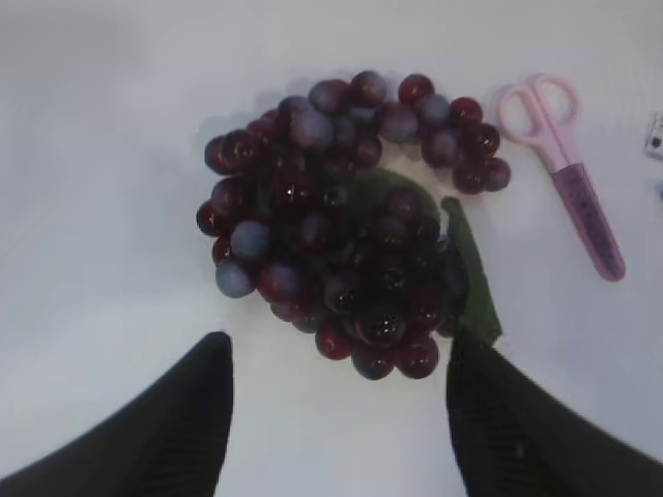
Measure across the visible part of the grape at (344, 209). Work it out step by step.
True size ~ 12.4 cm
Opposite edges: (205, 160), (455, 248)
Apparent size = sqrt((455 - 205)**2 + (248 - 160)**2) = 265 px
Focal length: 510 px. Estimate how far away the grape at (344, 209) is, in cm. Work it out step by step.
Distance from the camera = focal length * true size / apparent size = 510 * 12.4 / 265 = 23.9 cm
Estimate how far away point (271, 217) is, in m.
0.212
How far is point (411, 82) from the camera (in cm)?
25.6
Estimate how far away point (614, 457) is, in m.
0.070
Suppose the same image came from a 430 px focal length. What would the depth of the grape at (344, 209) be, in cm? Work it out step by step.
Distance from the camera = focal length * true size / apparent size = 430 * 12.4 / 265 = 20.1 cm
